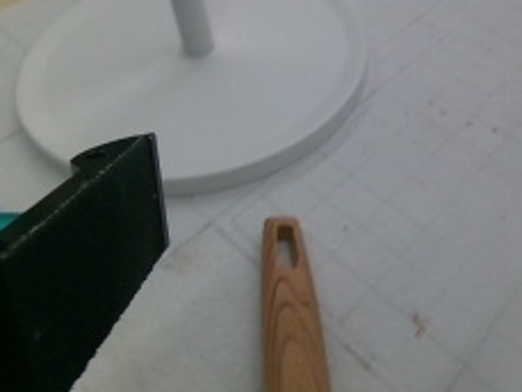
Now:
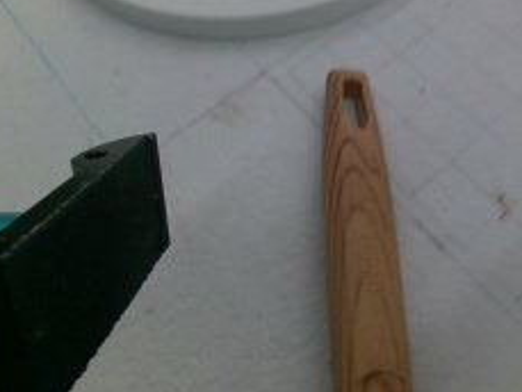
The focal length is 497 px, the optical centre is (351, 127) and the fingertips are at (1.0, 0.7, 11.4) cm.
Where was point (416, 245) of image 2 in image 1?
[345, 367]
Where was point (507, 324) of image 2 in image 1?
out of view
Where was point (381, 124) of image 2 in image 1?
[311, 260]
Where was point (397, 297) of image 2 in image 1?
out of view
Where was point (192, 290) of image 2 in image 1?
out of view
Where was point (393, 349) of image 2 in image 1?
out of view
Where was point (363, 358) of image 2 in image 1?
out of view
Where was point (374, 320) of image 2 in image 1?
out of view
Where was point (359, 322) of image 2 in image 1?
out of view
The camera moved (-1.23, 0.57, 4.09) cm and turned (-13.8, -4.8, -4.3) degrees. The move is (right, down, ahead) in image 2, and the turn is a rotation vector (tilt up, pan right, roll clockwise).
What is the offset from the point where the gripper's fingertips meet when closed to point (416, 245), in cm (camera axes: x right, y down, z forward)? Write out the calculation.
Same point in image 1: (345, 367)
Lens distortion: small
With the camera's turn undone = (345, 367) rotated by (13.8, 4.8, 4.3) degrees = (373, 233)
Disparity in x = 373 - 416 = -43 px
Pixels from centre = 373 - 351 = 22 px
Depth = (focal length * move right - pixels from centre * move ahead) / disparity = (497 * (-1.23) - 22 * 4.09) / (-43) = (-611.31 - 89.98) / (-43) = -701.29 / (-43) = 16.3 cm
Right of the camera = (x - centre x) * depth / focal length = (416 - 351) * 16.3 / 497 = 2.1 cm
Down from the camera = (y - centre y) * depth / focal length = (245 - 127) * 16.3 / 497 = 3.9 cm
Offset = (right, down, depth) - fingertips = (2.1, 3.9, 16.3) - (1.0, 0.7, 11.4) = (1.1, 3.2, 4.9) cm
Is that point where the fingertips would close? no
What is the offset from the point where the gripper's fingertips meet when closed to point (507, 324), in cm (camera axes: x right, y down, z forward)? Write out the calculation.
Same point in image 1: out of view, so can't triangulate
Estimated depth: about 15.2 cm
Right of the camera = (x - centre x) * depth / focal length = (507 - 351) * 15.2 / 497 = 4.8 cm
Down from the camera = (y - centre y) * depth / focal length = (324 - 127) * 15.2 / 497 = 6.0 cm
Offset = (right, down, depth) - fingertips = (4.8, 6.0, 15.2) - (1.0, 0.7, 11.4) = (3.8, 5.3, 3.8) cm
Is that point where the fingertips would close? no
